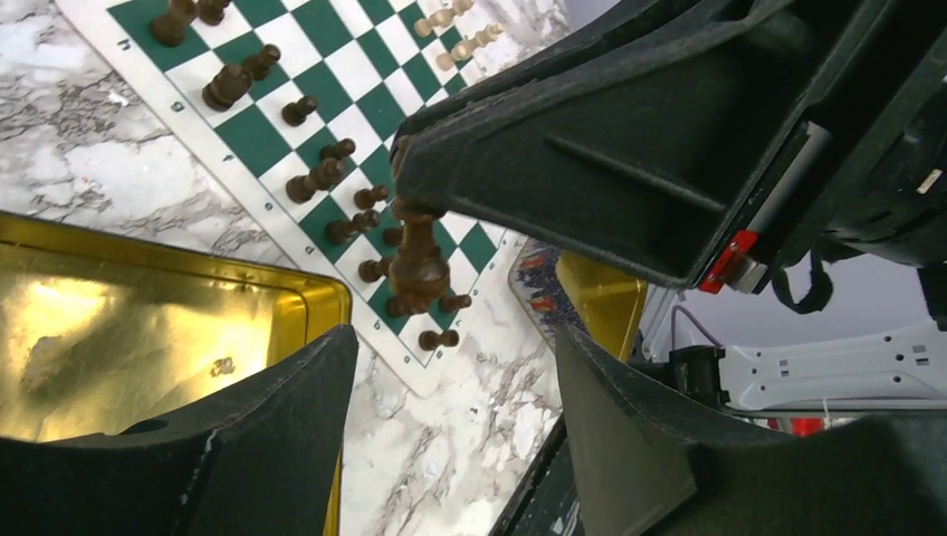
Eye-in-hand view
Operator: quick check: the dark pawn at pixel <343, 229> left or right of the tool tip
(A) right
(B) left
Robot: B
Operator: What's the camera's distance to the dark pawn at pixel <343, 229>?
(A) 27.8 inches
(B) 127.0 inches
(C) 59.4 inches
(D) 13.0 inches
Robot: D
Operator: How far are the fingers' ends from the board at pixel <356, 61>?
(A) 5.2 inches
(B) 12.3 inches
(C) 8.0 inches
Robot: B
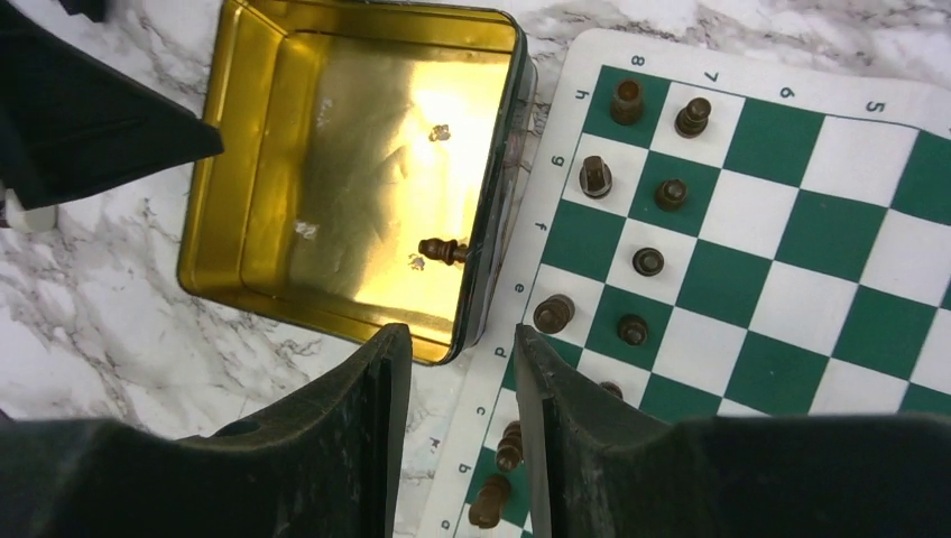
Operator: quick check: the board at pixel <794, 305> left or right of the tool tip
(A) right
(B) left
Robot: A
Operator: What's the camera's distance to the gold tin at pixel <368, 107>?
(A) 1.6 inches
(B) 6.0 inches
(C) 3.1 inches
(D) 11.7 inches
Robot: D
